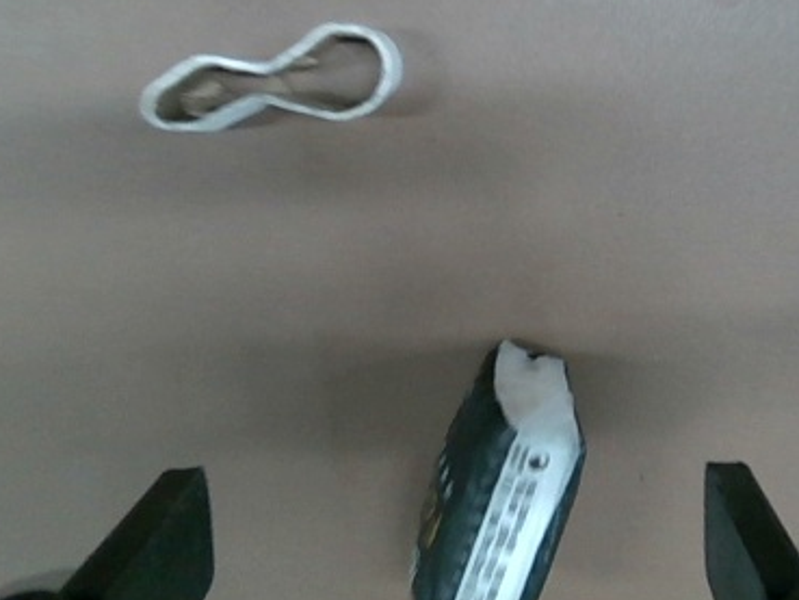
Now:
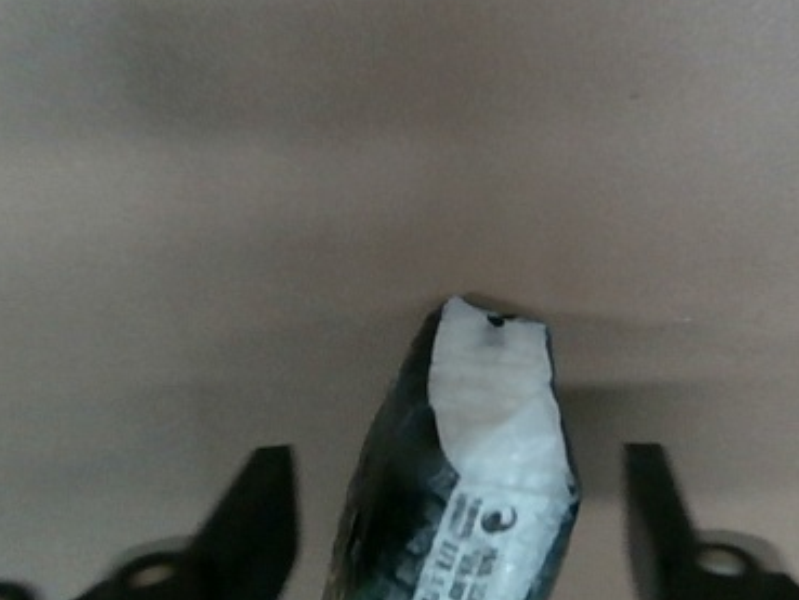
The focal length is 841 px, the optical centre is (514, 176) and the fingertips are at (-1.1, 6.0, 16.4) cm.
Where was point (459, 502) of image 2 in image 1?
[516, 448]
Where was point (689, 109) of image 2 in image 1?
[654, 221]
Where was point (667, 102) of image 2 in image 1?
[641, 218]
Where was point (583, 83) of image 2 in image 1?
[588, 206]
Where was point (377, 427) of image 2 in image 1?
[462, 413]
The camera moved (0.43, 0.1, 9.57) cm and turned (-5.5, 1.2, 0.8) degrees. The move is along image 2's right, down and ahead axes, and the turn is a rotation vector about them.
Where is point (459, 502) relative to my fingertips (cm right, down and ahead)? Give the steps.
Same point in image 1: (516, 448)
Lens distortion: small
With the camera's turn undone = (516, 448) rotated by (5.5, -1.2, -0.8) degrees = (502, 361)
Parallax in y = 361 - 502 = -141 px
Pixels from centre = 361 - 176 = 185 px
Depth = (focal length * move down - pixels from centre * move ahead) / parallax = (841 * 0.1 - 185 * 9.57) / (-141) = (84.1 - 1770.45) / (-141) = -1686.35 / (-141) = 12.0 cm
Right of the camera = (x - centre x) * depth / focal length = (459 - 514) * 12.0 / 841 = -0.8 cm
Down from the camera = (y - centre y) * depth / focal length = (502 - 176) * 12.0 / 841 = 4.7 cm
From the fingertips = (right, down, depth) - fingertips = (-0.8, 4.7, 12.0) - (-1.1, 6.0, 16.4) = (0.3, -1.3, -4.4) cm
Between the fingers? maybe
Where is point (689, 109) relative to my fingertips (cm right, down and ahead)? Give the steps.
Same point in image 1: (654, 221)
Lens distortion: small
With the camera's turn undone = (654, 221) rotated by (5.5, -1.2, -0.8) degrees = (636, 138)
Parallax in x = 636 - 689 = -53 px
Pixels from centre = 636 - 514 = 122 px
Depth = (focal length * move right - pixels from centre * move ahead) / parallax = (841 * 0.43 - 122 * 9.57) / (-53) = (361.63 - 1167.54) / (-53) = -805.91 / (-53) = 15.2 cm
Right of the camera = (x - centre x) * depth / focal length = (689 - 514) * 15.2 / 841 = 3.2 cm
Down from the camera = (y - centre y) * depth / focal length = (109 - 176) * 15.2 / 841 = -1.2 cm
From the fingertips = (right, down, depth) - fingertips = (3.2, -1.2, 15.2) - (-1.1, 6.0, 16.4) = (4.3, -7.2, -1.2) cm
Between the fingers? no
